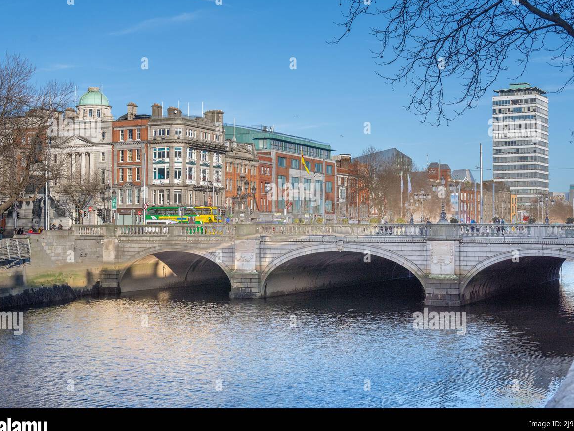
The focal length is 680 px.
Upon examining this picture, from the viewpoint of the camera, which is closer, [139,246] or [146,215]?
[139,246]

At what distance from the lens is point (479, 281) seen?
147ft

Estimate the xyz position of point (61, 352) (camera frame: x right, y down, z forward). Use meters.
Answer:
(-9.95, 6.02, 30.05)

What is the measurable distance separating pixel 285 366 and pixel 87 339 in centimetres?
1093

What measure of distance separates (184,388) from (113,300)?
2480cm

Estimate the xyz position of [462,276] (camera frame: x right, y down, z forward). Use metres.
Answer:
(10.74, 3.76, 41.52)

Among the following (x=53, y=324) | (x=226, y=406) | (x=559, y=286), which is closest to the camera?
(x=226, y=406)

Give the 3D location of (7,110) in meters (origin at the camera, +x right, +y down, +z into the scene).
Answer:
(-18.70, -7.02, 45.63)

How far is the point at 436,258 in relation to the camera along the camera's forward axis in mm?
41722

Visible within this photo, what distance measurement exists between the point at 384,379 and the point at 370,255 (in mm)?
24660

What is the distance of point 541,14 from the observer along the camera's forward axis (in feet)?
27.5

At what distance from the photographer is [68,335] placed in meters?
33.8

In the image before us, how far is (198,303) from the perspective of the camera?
46685mm

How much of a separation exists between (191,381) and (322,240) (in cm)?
2131

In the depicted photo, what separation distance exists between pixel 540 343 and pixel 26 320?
26.8 metres

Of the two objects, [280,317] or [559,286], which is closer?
[280,317]

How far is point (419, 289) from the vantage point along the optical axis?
56.8 m

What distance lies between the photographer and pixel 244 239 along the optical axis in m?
47.2

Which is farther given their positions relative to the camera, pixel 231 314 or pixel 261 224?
pixel 261 224

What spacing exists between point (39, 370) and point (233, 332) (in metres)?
11.0

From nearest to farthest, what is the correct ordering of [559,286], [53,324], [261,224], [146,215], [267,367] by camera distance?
[267,367] → [53,324] → [261,224] → [559,286] → [146,215]

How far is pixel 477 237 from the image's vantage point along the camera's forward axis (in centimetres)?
4117

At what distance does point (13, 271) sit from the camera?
42199mm
